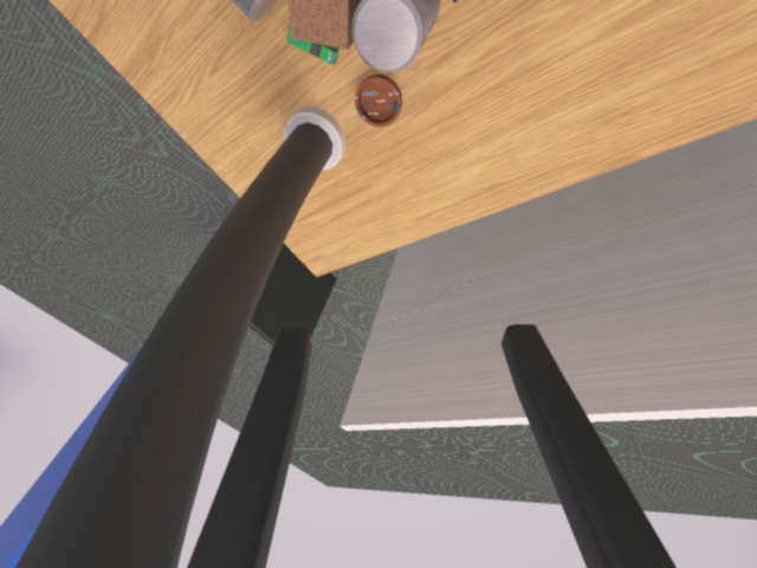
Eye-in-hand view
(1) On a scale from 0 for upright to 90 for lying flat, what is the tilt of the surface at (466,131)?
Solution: 90 degrees
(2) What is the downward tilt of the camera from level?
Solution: 41 degrees
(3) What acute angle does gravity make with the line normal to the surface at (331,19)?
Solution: 0 degrees
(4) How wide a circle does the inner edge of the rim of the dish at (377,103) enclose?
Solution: 5 centimetres
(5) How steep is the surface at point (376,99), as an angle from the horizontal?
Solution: 0 degrees
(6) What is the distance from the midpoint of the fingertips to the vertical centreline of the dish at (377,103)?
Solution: 16 centimetres
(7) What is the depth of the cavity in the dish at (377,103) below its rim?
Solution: 1 centimetre
